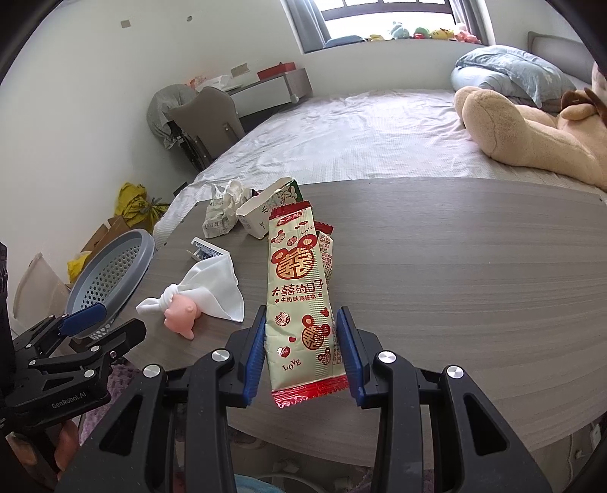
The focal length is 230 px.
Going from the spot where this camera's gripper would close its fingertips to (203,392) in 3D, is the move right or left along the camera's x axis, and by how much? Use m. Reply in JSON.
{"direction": "left", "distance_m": 0.032}

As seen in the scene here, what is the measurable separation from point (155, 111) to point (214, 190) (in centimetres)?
153.8

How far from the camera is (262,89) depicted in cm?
116.0

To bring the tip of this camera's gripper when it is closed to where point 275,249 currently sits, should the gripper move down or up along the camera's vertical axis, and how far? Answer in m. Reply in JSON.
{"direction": "up", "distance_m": 0.039}

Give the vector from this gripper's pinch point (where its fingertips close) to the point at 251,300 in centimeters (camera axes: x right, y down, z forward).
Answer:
(-5.0, 0.7, 8.5)

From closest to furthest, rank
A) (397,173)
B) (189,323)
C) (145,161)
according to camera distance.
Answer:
1. (189,323)
2. (397,173)
3. (145,161)

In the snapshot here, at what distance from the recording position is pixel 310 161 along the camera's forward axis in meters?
0.619

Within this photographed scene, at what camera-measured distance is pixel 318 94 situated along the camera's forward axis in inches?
57.75

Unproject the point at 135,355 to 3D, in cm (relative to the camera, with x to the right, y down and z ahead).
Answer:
(-19.8, 12.0, 20.1)

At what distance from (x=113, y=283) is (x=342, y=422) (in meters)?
0.586

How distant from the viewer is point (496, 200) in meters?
0.201

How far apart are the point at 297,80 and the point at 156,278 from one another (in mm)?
1503

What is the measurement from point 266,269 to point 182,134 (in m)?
1.582

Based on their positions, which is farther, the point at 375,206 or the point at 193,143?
the point at 193,143

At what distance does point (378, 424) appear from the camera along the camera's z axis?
111 mm

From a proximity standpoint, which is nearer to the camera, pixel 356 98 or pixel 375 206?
pixel 375 206

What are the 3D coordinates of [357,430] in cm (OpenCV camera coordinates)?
(3.4, 11.1, 11.2)

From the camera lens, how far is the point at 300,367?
0.307ft

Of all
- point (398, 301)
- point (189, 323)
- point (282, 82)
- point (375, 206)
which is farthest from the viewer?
point (282, 82)

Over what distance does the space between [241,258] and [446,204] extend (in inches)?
9.59

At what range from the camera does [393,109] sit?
84.6 cm

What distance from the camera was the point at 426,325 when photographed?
14.6 cm

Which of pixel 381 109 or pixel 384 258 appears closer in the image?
pixel 384 258

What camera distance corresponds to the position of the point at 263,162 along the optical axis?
725 mm

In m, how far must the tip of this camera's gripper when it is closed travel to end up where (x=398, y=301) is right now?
0.082

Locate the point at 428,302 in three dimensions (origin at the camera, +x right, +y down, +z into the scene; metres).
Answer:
(0.095, 0.037, 0.158)

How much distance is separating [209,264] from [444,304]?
0.221m
